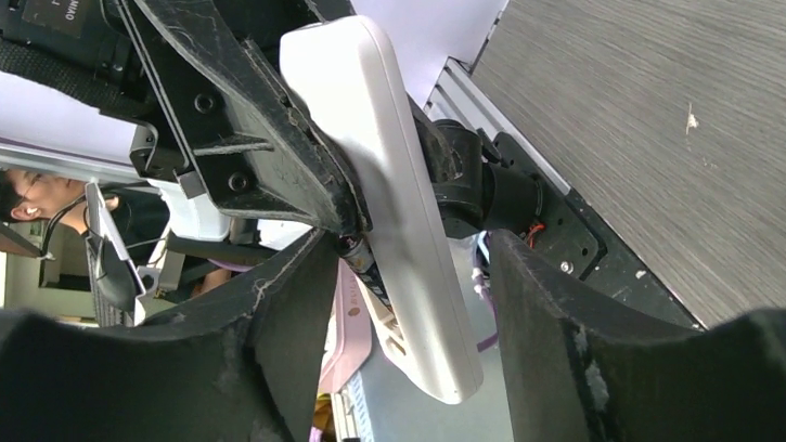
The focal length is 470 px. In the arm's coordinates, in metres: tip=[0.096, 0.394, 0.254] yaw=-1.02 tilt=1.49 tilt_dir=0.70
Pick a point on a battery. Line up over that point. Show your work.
Battery: at (358, 254)
Spot straight below the gripper: (412, 236)
Error right in the image ≈ -0.006 m
Error up in the image ≈ -0.007 m
Image right, in the arm's axes = (cos(yaw), sin(yaw)) = (cos(-1.02), sin(-1.02)) = (0.523, -0.852)
Image up, in the arm's axes = (-sin(yaw), cos(yaw)) = (0.852, 0.523)
Move = error right × image right + error up × image up = -0.006 × (0.523, -0.852) + (-0.007) × (0.852, 0.523) = (-0.009, 0.001) m
New position = tip + move = (0.096, 0.394) + (-0.009, 0.001) = (0.087, 0.395) m
Distance to move = √((-0.009)² + 0.001²) = 0.009 m
Already lined up (within 0.02 m)? 0.009 < 0.02, so yes
